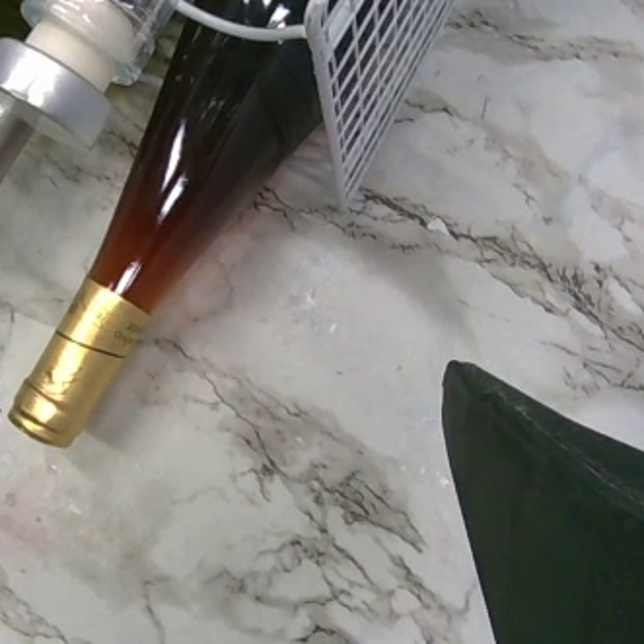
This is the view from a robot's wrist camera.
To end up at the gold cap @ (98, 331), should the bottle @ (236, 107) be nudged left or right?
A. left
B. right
A
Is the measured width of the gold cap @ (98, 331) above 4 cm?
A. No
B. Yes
A
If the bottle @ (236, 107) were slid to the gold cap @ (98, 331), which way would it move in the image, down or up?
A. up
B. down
B
